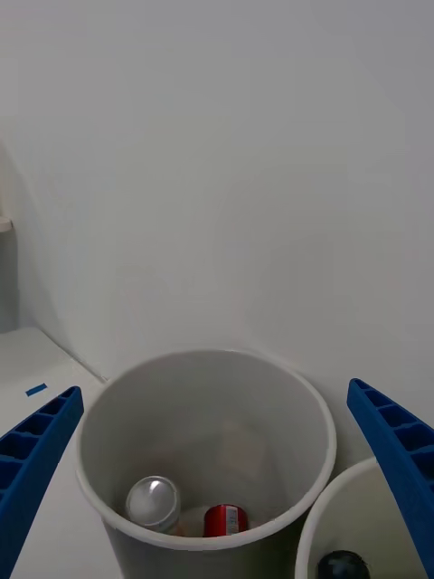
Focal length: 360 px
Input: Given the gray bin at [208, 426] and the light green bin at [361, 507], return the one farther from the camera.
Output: The gray bin sits farther back.
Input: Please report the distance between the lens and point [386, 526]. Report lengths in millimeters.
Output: It's about 251 millimeters away.
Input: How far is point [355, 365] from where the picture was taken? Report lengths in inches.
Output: 11.7 inches from the camera.
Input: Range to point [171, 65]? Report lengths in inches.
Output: I'd say 14.1 inches.
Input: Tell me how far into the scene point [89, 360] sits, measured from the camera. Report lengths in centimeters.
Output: 71.2 centimeters.
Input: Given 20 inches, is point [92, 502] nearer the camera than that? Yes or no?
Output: yes
